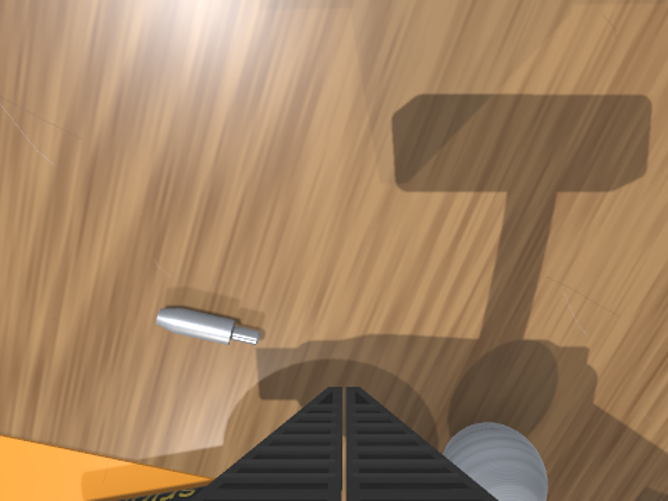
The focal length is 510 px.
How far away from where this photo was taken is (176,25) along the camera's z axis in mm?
167

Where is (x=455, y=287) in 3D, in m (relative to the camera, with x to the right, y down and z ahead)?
(0.049, 0.015, 0.201)

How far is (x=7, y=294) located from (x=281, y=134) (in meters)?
0.125

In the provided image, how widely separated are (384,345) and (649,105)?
0.132 meters

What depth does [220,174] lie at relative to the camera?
185 millimetres

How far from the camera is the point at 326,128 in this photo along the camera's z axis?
0.587ft

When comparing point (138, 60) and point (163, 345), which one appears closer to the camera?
point (138, 60)

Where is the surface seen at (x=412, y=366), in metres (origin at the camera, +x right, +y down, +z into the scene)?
(0.033, 0.049, 0.214)

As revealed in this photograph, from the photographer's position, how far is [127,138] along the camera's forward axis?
180 mm

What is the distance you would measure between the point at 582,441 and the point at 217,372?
166mm

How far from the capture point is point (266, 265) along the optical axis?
0.197m

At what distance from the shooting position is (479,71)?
17.2 centimetres

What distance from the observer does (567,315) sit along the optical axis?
0.205m

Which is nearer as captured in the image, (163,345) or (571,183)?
(571,183)

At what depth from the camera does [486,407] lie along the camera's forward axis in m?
0.221

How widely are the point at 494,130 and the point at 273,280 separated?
0.327 ft
